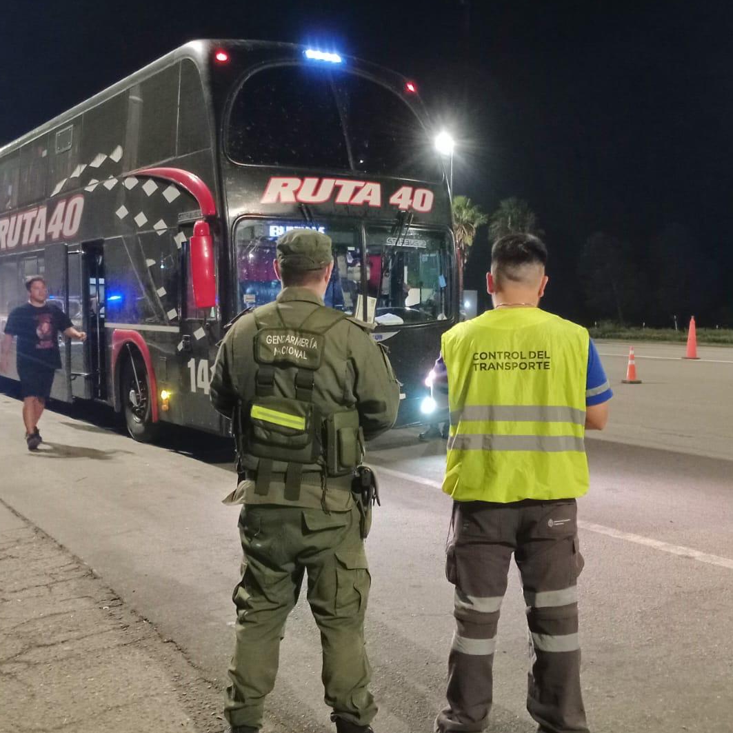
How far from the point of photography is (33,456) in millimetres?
9517

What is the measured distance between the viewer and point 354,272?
29.5ft

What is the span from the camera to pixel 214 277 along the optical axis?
27.3 feet

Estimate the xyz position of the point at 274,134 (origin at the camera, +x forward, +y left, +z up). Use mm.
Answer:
(8717, 875, 2211)

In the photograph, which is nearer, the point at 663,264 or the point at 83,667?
the point at 83,667

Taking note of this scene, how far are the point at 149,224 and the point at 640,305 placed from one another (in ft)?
218

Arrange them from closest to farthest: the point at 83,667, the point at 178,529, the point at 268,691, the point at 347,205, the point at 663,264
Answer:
1. the point at 268,691
2. the point at 83,667
3. the point at 178,529
4. the point at 347,205
5. the point at 663,264

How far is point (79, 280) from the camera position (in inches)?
453

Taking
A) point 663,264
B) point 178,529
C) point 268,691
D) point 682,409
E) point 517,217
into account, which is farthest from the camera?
point 663,264

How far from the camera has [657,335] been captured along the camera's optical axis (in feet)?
135

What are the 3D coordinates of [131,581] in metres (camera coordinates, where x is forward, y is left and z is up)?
(5.36, 1.37, -1.25)

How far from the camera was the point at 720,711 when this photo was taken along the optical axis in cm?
366

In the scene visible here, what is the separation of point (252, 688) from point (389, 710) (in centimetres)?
77

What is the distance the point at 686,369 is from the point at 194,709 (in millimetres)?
18502

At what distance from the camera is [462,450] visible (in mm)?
3344

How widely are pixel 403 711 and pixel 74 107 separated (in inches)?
405

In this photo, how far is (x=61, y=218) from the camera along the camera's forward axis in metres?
12.1

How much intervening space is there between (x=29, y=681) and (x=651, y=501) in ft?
16.6

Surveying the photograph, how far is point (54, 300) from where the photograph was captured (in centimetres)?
1231

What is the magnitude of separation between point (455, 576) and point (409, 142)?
7098mm

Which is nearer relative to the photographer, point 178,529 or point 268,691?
point 268,691

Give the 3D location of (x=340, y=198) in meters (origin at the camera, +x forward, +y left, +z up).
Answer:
(8.94, 0.26, 1.63)

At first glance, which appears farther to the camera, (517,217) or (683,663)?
(517,217)
